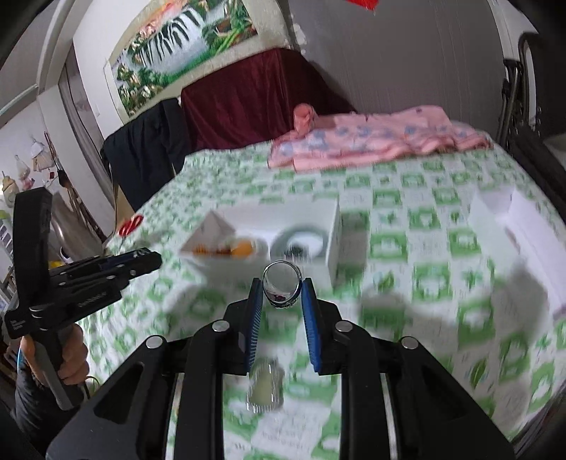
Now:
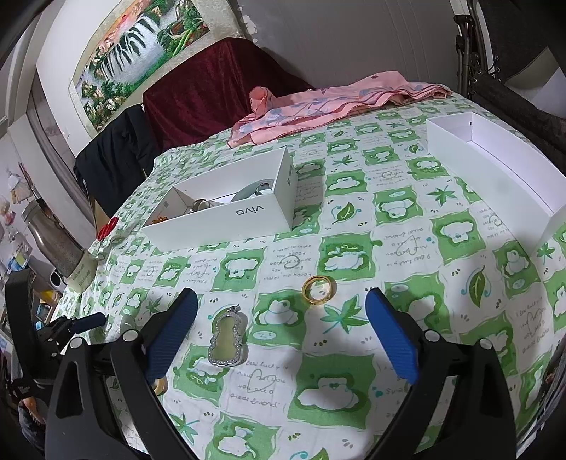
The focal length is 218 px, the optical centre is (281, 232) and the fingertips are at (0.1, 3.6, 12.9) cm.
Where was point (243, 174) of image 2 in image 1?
[288, 216]
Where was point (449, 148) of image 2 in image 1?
[488, 229]
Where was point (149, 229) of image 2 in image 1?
[187, 256]
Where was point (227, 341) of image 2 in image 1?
[264, 388]
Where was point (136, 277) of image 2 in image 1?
[165, 299]
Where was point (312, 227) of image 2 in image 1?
[354, 292]
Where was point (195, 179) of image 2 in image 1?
[235, 209]
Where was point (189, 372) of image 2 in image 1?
[224, 410]
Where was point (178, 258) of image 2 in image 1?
[213, 291]
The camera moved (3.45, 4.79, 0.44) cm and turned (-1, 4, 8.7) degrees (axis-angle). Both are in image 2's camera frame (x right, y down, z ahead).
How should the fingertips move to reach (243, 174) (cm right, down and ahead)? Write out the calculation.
Match in image 1: (288, 216)
Lens distortion: small
Corrected for the turn = (288, 216) rotated by (1, -4, -8.7) degrees = (270, 212)
Shift in y = 212 - 174 = 38 px
Pixels from centre = 212 - 232 = -20 px
Depth = (focal length × move down - pixels from centre × move ahead) / shift = (218 × 4.79 - (-20) × 0.44) / 38 = (1044.22 - (-8.8)) / 38 = 1053.02 / 38 = 27.7 cm
Right of the camera ≈ -4.9 cm
Down from the camera ≈ -7.5 cm
Offset = (right, down, depth) - fingertips = (-4.9, -7.5, 27.7) - (0.1, 3.6, 12.9) = (-5.0, -11.1, 14.8) cm
Between the fingers? no
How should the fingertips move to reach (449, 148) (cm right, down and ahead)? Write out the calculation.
Match in image 1: (488, 229)
Lens distortion: too large to triangulate
Estimated depth ≈ 16.3 cm
Right of the camera ≈ 17.4 cm
Down from the camera ≈ -8.7 cm
Offset = (right, down, depth) - fingertips = (17.4, -8.7, 16.3) - (0.1, 3.6, 12.9) = (17.3, -12.3, 3.4) cm
Between the fingers? no
